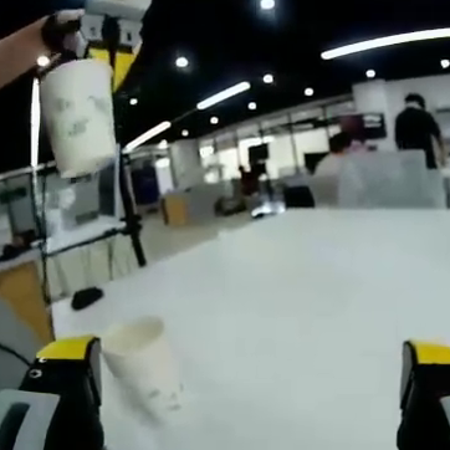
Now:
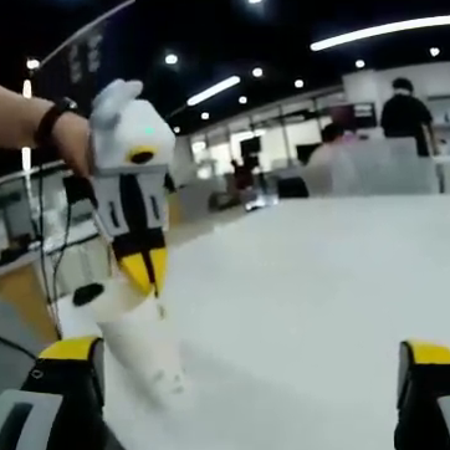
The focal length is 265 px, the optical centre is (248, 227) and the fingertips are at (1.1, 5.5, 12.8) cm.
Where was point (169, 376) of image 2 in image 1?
[166, 393]
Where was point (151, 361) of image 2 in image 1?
[147, 377]
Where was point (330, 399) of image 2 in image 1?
[330, 417]
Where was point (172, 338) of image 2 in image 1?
[170, 353]
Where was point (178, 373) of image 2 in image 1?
[175, 390]
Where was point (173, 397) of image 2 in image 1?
[169, 413]
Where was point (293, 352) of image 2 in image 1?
[295, 368]
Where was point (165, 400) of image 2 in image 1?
[162, 416]
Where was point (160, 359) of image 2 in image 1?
[157, 377]
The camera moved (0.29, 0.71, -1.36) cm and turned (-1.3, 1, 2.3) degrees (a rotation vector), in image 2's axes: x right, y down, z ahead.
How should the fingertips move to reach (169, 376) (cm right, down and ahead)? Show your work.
Match in image 1: (166, 393)
Lens distortion: too large to triangulate
Depth ≈ 22.7 cm
Right of the camera ≈ -7.9 cm
Down from the camera ≈ 15.0 cm
Offset = (right, down, depth) − fingertips = (-7.9, 15.0, 22.7) − (1.1, 5.5, 12.8) = (-9.0, 9.5, 9.9) cm
Would the fingertips close on that exact spot? no
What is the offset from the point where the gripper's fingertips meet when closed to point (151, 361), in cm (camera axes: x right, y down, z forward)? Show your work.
Match in image 1: (147, 377)
Lens distortion: too large to triangulate
Depth ≈ 21.4 cm
Right of the camera ≈ -9.1 cm
Down from the camera ≈ 12.6 cm
Offset = (right, down, depth) − fingertips = (-9.1, 12.6, 21.4) − (1.1, 5.5, 12.8) = (-10.2, 7.1, 8.6) cm
Would the fingertips close on that exact spot? no
